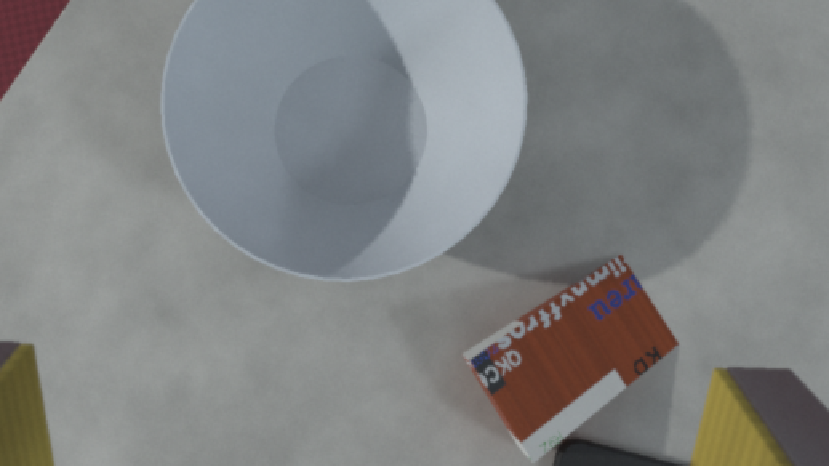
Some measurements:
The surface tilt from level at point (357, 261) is 61 deg.
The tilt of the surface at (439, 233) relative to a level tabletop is 63 deg.
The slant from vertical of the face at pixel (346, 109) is 90 deg.
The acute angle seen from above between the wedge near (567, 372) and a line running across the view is 32 deg.
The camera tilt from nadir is 6 deg.
